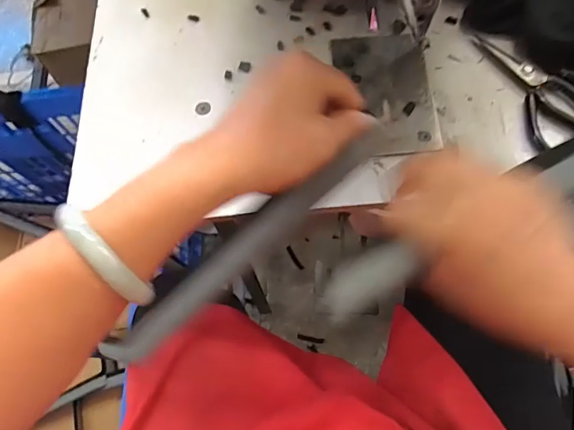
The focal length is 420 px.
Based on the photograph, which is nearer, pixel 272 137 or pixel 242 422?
pixel 272 137

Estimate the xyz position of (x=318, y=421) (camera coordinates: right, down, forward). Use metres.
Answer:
(0.032, 0.206, 0.408)

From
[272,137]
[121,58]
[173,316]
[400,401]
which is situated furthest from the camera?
[121,58]

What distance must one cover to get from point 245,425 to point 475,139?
0.352 m

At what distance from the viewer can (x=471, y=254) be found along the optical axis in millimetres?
221

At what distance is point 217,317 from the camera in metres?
0.499

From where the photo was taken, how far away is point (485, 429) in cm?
35.3

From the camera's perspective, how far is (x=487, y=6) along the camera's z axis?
42.2 centimetres

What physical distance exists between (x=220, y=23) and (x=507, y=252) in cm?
38.7

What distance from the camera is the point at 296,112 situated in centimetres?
25.0

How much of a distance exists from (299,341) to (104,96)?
73.3 centimetres

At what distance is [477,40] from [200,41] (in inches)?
11.34

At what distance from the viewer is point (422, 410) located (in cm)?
39.2

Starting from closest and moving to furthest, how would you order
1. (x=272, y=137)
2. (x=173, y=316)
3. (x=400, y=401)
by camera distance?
(x=272, y=137) < (x=173, y=316) < (x=400, y=401)

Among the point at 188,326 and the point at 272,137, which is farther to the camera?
the point at 188,326

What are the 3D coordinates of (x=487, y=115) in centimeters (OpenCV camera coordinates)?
(19.1, -9.3, 39.1)

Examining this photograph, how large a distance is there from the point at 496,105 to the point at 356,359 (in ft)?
2.290

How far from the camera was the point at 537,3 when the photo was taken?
39.3 cm

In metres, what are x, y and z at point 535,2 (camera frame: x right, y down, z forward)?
(0.238, -0.202, 0.395)

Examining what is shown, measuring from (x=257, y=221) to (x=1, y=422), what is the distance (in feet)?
0.643

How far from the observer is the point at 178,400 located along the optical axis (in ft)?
1.403

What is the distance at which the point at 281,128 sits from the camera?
0.245m

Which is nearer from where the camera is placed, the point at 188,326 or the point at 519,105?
the point at 519,105
